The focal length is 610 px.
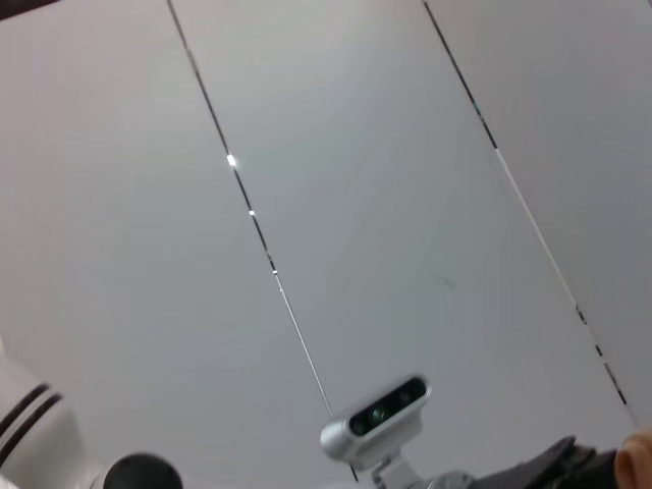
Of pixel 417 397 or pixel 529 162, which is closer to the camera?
pixel 417 397

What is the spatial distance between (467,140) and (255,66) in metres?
0.357

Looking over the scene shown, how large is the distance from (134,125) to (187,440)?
476 mm

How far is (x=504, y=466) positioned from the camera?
0.862m

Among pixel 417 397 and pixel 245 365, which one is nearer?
pixel 417 397

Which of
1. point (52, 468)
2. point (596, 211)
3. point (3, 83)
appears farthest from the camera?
point (3, 83)

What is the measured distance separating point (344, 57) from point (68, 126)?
1.453ft

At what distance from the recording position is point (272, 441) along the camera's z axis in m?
0.855

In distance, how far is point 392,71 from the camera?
1.001 m

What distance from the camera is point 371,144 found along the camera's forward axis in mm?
970

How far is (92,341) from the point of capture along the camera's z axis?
2.870 feet

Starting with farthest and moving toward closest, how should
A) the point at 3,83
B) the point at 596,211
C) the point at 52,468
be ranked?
the point at 3,83, the point at 596,211, the point at 52,468

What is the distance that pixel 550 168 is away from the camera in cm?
89.2

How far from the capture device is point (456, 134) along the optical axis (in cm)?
98.2

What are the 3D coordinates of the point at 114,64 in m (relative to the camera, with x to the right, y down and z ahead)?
(-0.343, -0.285, 0.977)

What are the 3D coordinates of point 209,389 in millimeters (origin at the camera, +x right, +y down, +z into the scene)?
(-173, 202, 868)

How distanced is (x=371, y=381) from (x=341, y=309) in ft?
0.366

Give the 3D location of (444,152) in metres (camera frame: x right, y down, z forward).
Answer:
(0.176, -0.148, 0.974)

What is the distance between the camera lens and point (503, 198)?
0.960m

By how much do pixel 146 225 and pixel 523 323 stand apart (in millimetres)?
576

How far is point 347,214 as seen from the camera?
0.940 m

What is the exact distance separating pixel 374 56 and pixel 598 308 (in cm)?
51.7
